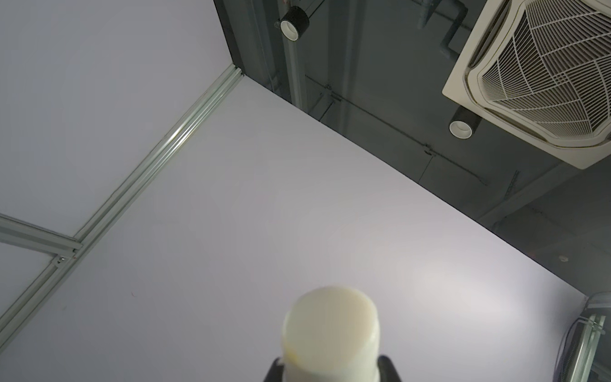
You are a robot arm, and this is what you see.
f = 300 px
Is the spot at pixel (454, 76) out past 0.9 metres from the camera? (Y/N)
Y
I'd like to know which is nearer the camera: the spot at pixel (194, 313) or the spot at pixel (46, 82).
the spot at pixel (46, 82)
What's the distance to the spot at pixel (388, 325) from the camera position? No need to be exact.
approx. 0.63 metres
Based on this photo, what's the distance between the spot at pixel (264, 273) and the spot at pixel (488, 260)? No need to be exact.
approx. 0.52 metres
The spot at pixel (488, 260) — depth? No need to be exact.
approx. 0.66 metres
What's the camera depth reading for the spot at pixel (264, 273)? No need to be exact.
approx. 0.69 metres
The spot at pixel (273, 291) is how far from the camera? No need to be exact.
approx. 0.67 metres
